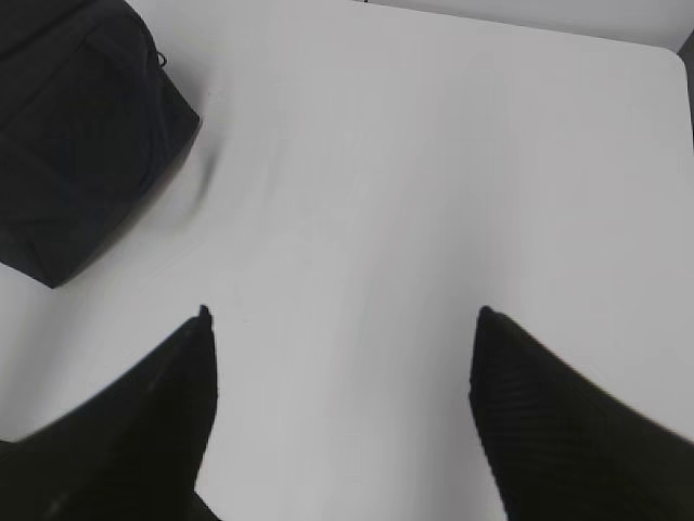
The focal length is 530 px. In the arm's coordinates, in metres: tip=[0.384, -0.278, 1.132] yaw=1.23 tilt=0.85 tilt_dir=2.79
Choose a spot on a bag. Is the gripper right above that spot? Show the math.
Bag: pixel (94, 119)
Going straight down, the gripper lands at: (330, 447)
Error right in the picture ≈ -0.189 m
Error up in the picture ≈ 0.239 m
Picture right, in the arm's axes = (cos(yaw), sin(yaw)) = (cos(1.23), sin(1.23)) = (0.334, 0.942)
Picture up, in the arm's axes = (-sin(yaw), cos(yaw)) = (-0.942, 0.334)
Move = error right × picture right + error up × picture up = -0.189 × (0.334, 0.942) + 0.239 × (-0.942, 0.334) = (-0.288, -0.098) m
Goal = tip + move = (0.384, -0.278) + (-0.288, -0.098) = (0.096, -0.376) m
Distance to move = √((-0.288)² + (-0.098)²) = 0.304 m
Lined up (within 0.02 m)? 0.304 ≥ 0.02, so no
